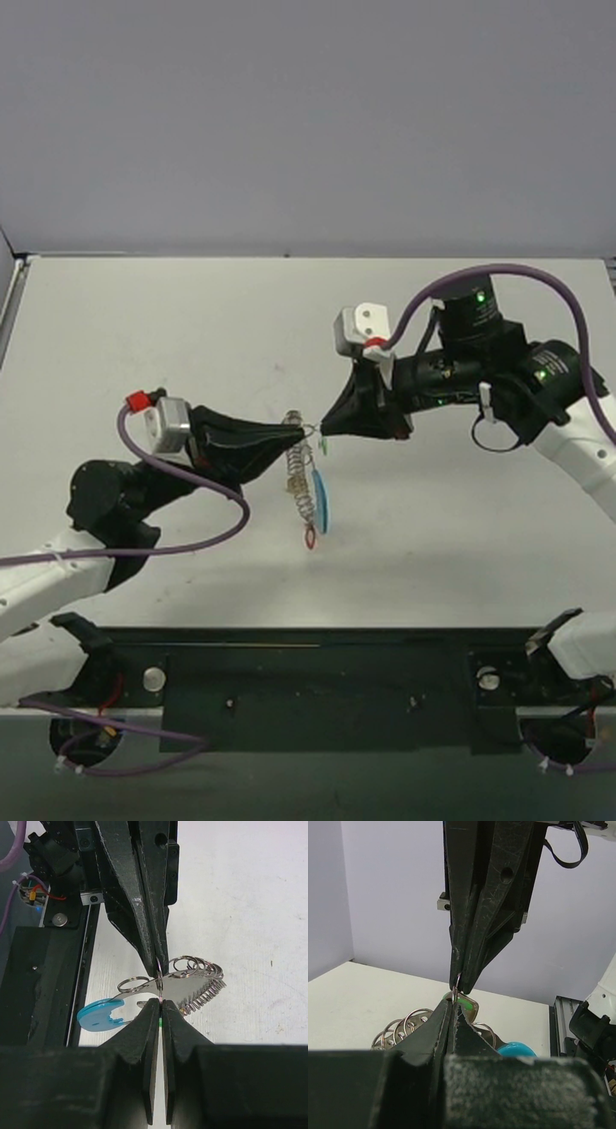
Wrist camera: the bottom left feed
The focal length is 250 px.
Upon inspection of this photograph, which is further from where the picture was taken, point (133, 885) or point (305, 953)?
point (305, 953)

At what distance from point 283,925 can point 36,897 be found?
1.675 ft

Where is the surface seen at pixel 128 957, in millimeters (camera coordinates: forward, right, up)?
(489, -48, 34)

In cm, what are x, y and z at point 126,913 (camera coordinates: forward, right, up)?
(19.3, -2.1, 4.7)

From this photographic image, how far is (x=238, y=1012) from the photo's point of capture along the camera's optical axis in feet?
1.470

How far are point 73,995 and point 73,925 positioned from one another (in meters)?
0.140

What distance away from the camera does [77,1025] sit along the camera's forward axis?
0.453 meters

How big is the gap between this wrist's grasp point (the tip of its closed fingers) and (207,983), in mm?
58

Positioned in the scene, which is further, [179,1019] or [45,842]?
[45,842]

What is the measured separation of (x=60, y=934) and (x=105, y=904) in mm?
342

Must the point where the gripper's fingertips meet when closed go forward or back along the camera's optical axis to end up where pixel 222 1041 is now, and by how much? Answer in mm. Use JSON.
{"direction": "forward", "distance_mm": 283}

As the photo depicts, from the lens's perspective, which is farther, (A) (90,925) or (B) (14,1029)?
(A) (90,925)

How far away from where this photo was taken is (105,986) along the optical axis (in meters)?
0.471

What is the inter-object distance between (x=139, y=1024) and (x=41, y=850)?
0.405m

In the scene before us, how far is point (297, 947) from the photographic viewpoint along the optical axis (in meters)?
0.485

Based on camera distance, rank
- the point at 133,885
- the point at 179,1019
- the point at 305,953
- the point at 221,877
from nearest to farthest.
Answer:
the point at 179,1019 < the point at 133,885 < the point at 305,953 < the point at 221,877

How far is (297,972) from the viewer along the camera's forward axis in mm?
468

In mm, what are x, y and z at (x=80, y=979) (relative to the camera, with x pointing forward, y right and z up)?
(481, -139, -9)

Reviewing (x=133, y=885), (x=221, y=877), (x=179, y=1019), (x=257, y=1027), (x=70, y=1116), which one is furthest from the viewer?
(x=221, y=877)

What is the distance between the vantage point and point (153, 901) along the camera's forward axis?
155 mm

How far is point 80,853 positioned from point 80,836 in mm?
14

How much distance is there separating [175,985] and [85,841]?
11.6cm

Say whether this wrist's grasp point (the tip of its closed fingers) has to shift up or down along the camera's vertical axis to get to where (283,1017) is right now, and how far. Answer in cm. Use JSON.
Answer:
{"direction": "down", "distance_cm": 5.9}

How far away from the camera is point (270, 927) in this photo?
50.1 cm

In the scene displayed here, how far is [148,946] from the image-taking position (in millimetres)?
156

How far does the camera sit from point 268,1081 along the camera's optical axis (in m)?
0.030

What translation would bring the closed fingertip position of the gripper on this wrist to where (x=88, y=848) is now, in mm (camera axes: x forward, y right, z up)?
(26, -49, 105)
